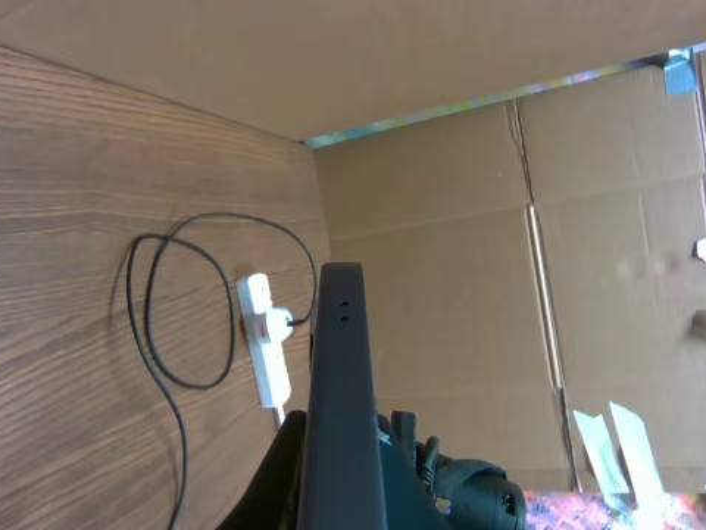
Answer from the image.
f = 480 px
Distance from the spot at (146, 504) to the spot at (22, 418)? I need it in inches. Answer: 6.9 in.
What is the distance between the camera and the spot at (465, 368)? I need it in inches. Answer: 40.8 in.
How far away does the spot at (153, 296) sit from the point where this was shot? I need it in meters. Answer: 0.563 m.
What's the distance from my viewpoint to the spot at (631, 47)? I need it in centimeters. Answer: 78.8 cm.
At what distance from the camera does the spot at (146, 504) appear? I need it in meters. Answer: 0.504 m.
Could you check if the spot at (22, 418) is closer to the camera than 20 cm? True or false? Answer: False.
